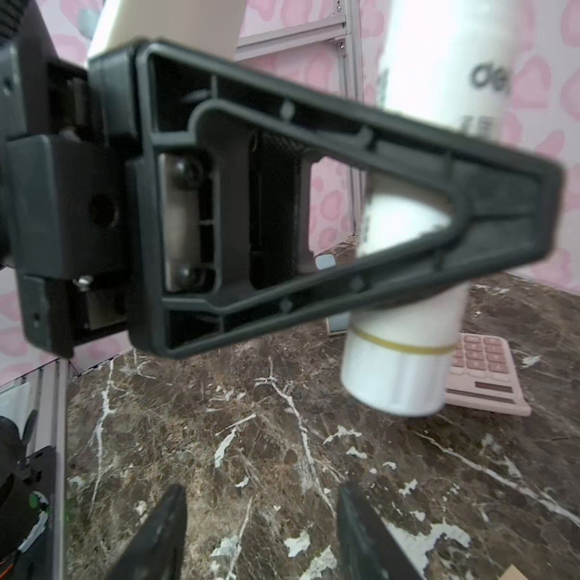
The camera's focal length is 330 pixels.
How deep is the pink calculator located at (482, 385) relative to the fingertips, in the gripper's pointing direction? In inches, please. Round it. 8in
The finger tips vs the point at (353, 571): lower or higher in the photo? higher
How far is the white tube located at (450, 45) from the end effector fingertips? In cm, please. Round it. 10cm
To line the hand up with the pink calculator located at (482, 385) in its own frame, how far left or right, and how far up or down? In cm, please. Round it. right 25cm and down 16cm
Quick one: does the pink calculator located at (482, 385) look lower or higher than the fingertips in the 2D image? higher
